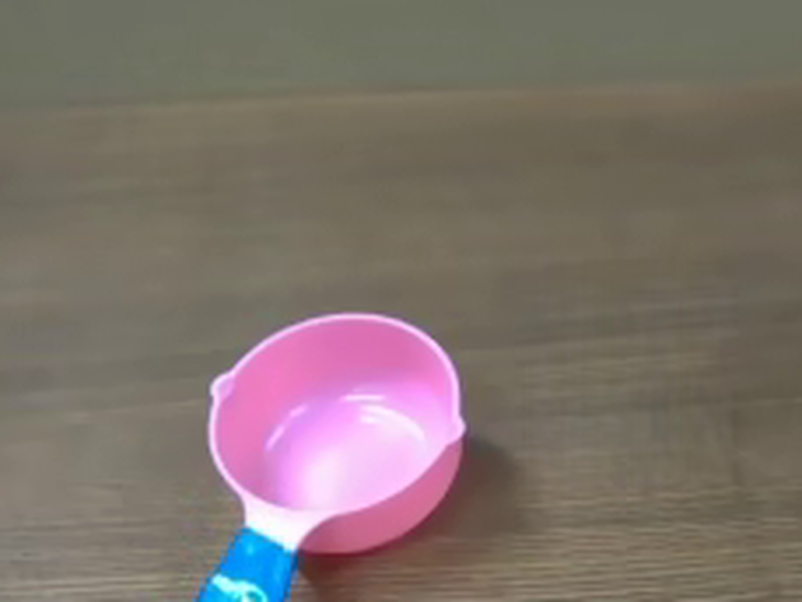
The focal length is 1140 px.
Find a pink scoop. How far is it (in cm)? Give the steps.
Position in the image: (341, 425)
Opposite edges: (337, 316), (337, 551)
Size in the image = 551 − 316 = 235 px
Physical size ≈ 7.3 cm
Depth = focal length × physical size ÷ size in the image = 1140 × 7.3 ÷ 235 = 35.4 cm
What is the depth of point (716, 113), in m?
0.587
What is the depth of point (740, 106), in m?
0.595
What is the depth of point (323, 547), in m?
0.319
